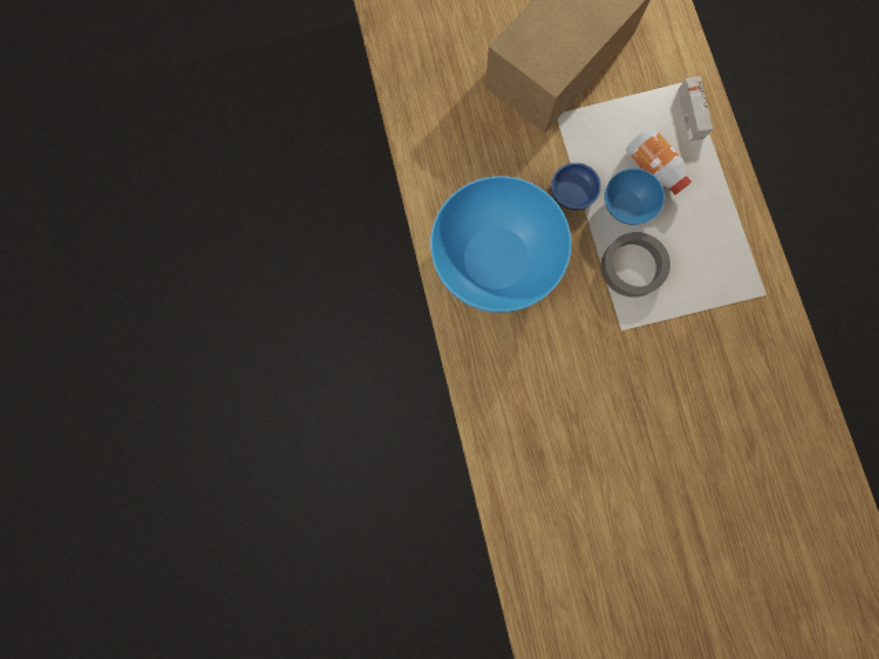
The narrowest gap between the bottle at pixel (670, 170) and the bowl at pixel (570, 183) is 2.5 inches.
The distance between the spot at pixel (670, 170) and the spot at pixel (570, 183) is 6.0 inches.
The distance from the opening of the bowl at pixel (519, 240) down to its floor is 3.1 inches.
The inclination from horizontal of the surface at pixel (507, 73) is 90°.
